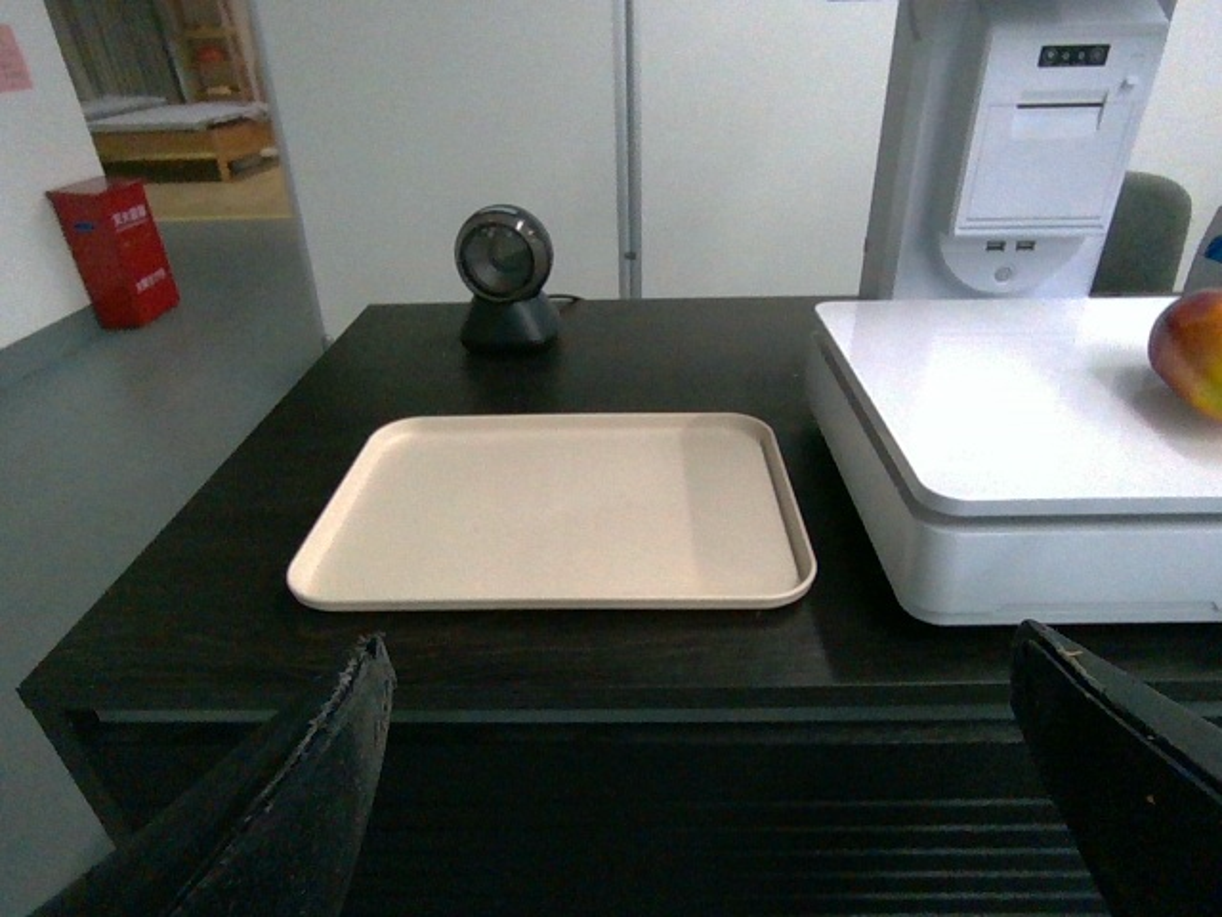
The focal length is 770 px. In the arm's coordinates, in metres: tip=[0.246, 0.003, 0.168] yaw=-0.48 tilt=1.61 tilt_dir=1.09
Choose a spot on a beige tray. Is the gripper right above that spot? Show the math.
Beige tray: at (554, 512)
Where the gripper would land: below the image
Gap right in the image ≈ -0.058 m
Gap up in the image ≈ 0.353 m
Image right, in the arm's axes = (cos(yaw), sin(yaw)) = (cos(-0.48), sin(-0.48)) = (0.887, -0.462)
Image up, in the arm's axes = (-sin(yaw), cos(yaw)) = (0.462, 0.887)
Move = gap right × image right + gap up × image up = -0.058 × (0.887, -0.462) + 0.353 × (0.462, 0.887) = (0.112, 0.340) m
New position = tip + move = (0.246, 0.003) + (0.112, 0.340) = (0.358, 0.343) m
Distance to move = √(0.112² + 0.340²) = 0.358 m
Lined up (within 0.02 m)? 0.358 ≥ 0.02, so no
